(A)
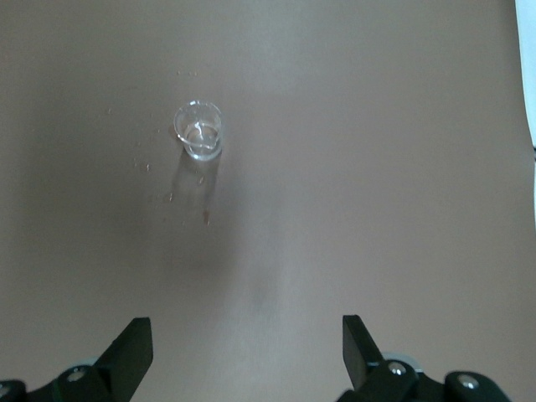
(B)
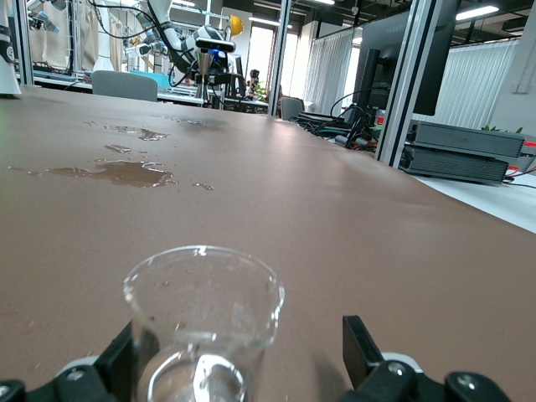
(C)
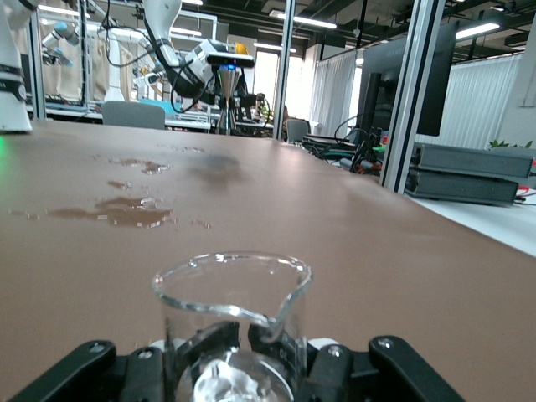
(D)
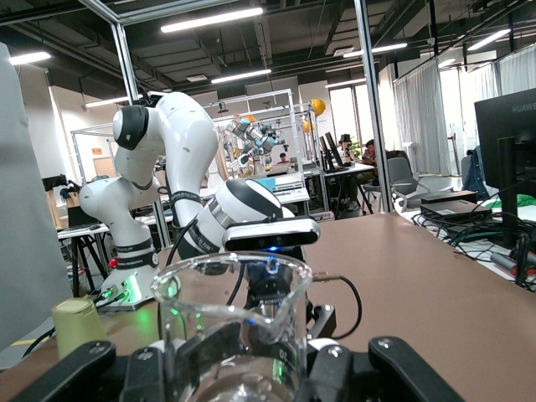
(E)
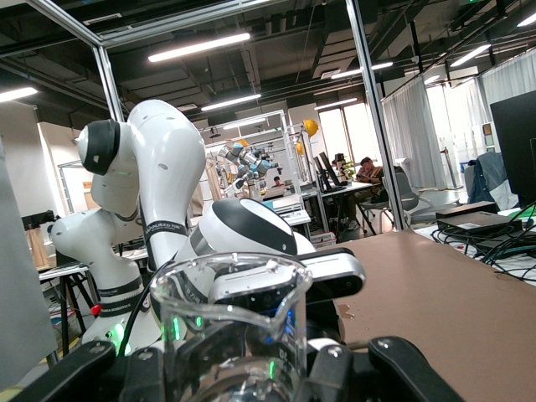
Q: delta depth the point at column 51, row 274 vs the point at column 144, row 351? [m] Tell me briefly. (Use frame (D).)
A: I'd say 1.666 metres.
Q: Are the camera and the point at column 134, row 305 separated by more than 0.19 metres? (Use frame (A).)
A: yep
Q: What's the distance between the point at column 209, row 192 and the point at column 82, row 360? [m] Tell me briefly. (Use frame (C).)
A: The distance is about 0.473 metres.
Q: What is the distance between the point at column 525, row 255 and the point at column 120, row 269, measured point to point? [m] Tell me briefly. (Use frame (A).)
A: Around 0.486 metres.
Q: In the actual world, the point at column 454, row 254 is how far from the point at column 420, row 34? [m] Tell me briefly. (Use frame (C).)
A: Around 0.438 metres, point to point.
